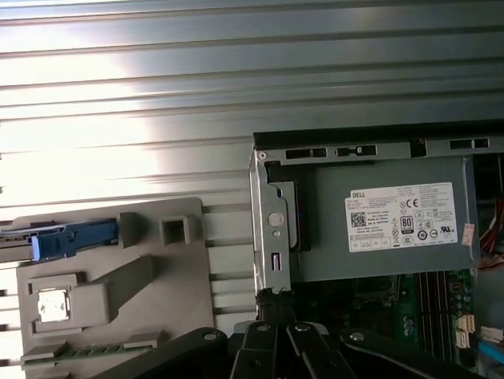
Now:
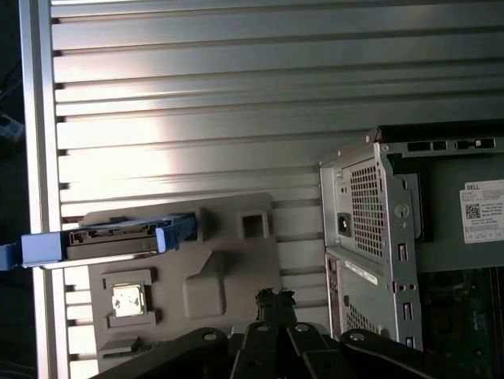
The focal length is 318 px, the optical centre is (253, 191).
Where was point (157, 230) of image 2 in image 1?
[33, 238]
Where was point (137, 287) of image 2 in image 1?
[63, 291]
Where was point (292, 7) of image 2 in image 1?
[225, 10]
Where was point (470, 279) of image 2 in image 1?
[399, 284]
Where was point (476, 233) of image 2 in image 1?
[361, 241]
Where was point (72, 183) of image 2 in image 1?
[4, 187]
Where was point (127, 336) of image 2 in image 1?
[54, 342]
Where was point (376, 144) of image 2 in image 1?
[255, 152]
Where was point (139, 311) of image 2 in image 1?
[65, 317]
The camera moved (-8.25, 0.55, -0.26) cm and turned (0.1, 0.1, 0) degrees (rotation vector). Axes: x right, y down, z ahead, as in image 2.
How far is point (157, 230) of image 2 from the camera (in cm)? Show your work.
In image 1: (33, 238)
Lens distortion: small
With the camera's turn undone = (33, 238) rotated by (-0.1, -0.1, 0) degrees = (32, 239)
Parallax in x = 32 - 157 = -125 px
Pixels from centre = 32 - 253 = -221 px
Depth = (focal length * move right - pixels from centre * move ahead) / parallax = (318 * (-8.25) - (-221) * (-0.26)) / (-125) = (-2623.5 - 57.46) / (-125) = -2680.96 / (-125) = 21.4 cm
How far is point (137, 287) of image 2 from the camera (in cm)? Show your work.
In image 1: (63, 291)
Lens distortion: small
With the camera's turn undone = (63, 291) rotated by (-0.1, -0.1, 0) degrees = (62, 292)
Parallax in x = 62 - 137 = -75 px
Pixels from centre = 62 - 253 = -191 px
Depth = (focal length * move right - pixels from centre * move ahead) / parallax = (318 * (-8.25) - (-191) * (-0.26)) / (-75) = (-2623.5 - 49.66) / (-75) = -2673.16 / (-75) = 35.6 cm
